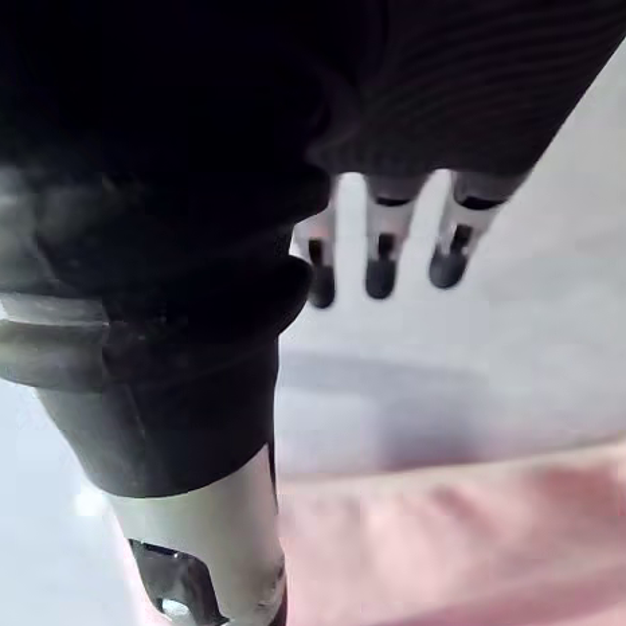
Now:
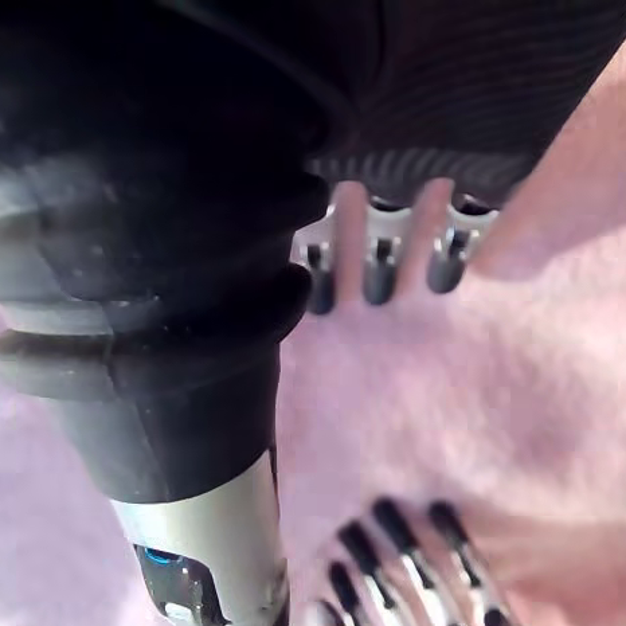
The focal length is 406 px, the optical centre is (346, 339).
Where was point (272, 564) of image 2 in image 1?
on the gripper
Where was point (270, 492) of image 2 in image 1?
on the gripper
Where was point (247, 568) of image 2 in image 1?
on the gripper
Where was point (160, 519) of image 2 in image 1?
on the gripper
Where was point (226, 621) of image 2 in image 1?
on the gripper
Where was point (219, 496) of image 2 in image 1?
on the gripper
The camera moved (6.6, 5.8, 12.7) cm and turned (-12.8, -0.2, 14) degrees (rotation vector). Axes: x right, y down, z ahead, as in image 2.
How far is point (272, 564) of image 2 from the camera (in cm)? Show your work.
In image 1: it moves with the camera, so can't triangulate
Depth ~ 10.2 cm
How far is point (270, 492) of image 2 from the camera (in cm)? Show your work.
In image 1: it moves with the camera, so can't triangulate
Depth ~ 10.1 cm
